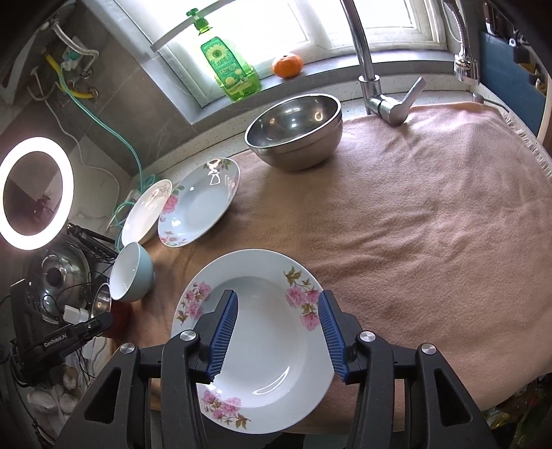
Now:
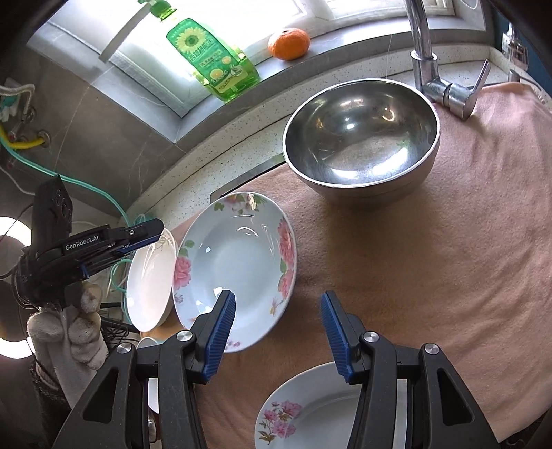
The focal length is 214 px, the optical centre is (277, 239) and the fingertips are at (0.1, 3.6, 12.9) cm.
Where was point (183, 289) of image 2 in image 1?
[167, 215]
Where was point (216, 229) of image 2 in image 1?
[201, 181]
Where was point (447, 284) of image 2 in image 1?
[332, 222]
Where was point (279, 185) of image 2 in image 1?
[248, 160]
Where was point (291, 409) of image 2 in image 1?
[204, 290]
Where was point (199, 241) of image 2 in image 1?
[188, 187]
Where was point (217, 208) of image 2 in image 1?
[205, 167]
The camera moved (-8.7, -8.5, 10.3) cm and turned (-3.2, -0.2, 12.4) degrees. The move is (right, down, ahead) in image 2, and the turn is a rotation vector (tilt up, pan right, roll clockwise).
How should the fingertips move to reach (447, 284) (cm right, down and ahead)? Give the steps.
Same point in image 1: (332, 222)
Lens distortion: too large to triangulate
Depth ~ 13.5 cm
Right of the camera ~ 14.4 cm
Down from the camera ~ 3.8 cm
From the fingertips = (right, down, depth) - fingertips = (14.4, 3.8, 13.5) - (0.1, 3.6, 12.9) = (14.3, 0.2, 0.6) cm
Between the fingers? no
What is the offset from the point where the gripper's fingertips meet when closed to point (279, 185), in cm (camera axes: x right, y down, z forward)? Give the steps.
Same point in image 1: (248, 160)
Lens distortion: too large to triangulate
Depth ~ 26.0 cm
Right of the camera = (x - centre x) * depth / focal length = (279 - 277) * 26.0 / 214 = 0.2 cm
Down from the camera = (y - centre y) * depth / focal length = (185 - 239) * 26.0 / 214 = -6.6 cm
From the fingertips = (right, down, depth) - fingertips = (0.2, -6.6, 26.0) - (0.1, 3.6, 12.9) = (0.1, -10.2, 13.1) cm
Between the fingers? no
